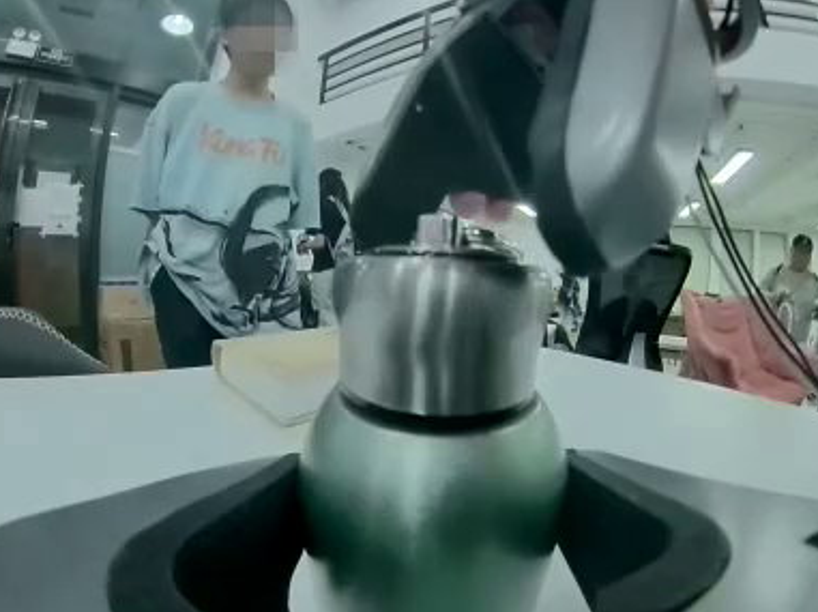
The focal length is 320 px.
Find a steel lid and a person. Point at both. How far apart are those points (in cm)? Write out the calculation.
Steel lid: at (439, 327), depth ~ 6.6 cm
Person: at (224, 187), depth ~ 65.1 cm
Offset across the image ~ 52.6 cm
Depth offset = 65.1 - 6.6 = 58.5 cm
Distance = sqrt(offset across the image**2 + depth offset**2) = sqrt(52.6**2 + 58.5**2) = 78.7 cm
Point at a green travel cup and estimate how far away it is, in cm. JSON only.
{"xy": [428, 531], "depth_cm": 6.5}
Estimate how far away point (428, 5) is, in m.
2.76
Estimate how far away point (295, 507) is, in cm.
8.2
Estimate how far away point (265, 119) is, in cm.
71.7
